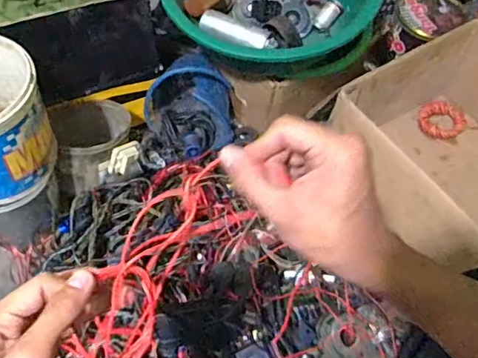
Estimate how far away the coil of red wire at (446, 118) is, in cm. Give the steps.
Opposite edges: (416, 120), (468, 120)
True size: about 10.9 cm
Apparent size = 468 - 416 = 52 px
Focal length: about 500 px
Depth = focal length * true size / apparent size = 500 * 10.9 / 52 = 104.8 cm
